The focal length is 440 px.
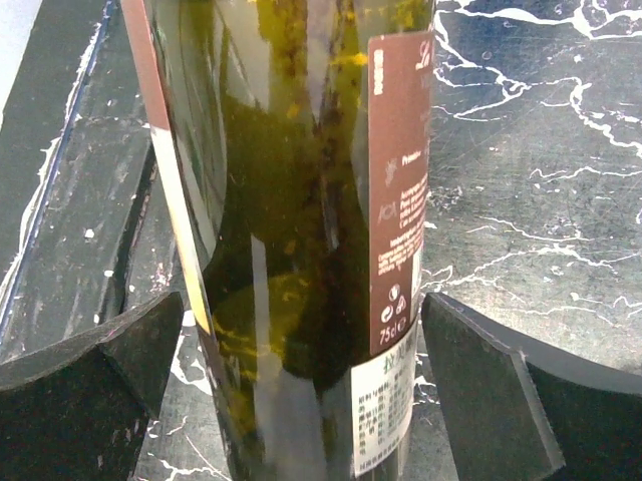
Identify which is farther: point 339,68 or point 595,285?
point 595,285

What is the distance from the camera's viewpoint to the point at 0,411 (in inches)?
2.36

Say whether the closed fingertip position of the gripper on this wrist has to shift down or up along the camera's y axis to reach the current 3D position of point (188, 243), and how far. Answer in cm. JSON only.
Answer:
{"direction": "up", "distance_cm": 2.0}

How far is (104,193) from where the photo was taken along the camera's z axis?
26.7cm

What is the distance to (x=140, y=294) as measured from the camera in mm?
256

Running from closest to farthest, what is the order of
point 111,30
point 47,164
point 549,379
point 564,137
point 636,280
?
point 549,379, point 636,280, point 564,137, point 47,164, point 111,30

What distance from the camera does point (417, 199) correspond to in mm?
109

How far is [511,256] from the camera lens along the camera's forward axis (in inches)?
8.44

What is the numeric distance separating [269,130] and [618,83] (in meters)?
0.225

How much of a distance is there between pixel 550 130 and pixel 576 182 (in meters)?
0.031

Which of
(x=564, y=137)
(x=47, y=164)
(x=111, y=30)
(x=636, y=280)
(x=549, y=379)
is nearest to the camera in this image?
(x=549, y=379)

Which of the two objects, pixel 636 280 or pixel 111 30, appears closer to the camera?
pixel 636 280

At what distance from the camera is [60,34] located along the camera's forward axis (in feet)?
0.990

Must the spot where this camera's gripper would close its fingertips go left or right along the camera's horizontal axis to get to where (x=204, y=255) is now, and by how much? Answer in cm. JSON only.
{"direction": "left", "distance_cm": 2.1}

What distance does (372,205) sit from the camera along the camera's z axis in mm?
96

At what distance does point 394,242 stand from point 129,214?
0.209 m

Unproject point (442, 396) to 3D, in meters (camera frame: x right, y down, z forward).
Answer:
(0.036, 0.046, 0.129)

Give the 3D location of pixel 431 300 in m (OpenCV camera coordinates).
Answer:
(0.035, 0.019, 0.139)

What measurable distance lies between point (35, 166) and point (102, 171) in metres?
0.048

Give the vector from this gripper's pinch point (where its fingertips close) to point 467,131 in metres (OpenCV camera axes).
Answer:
(0.085, -0.078, 0.085)

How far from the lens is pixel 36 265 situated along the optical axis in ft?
0.853

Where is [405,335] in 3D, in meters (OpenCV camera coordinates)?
(0.023, 0.026, 0.120)

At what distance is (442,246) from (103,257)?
19.5 centimetres

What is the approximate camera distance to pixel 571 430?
0.218ft

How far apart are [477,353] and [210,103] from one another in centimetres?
8.1

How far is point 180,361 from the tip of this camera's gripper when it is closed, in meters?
0.114

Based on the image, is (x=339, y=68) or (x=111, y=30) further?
(x=111, y=30)
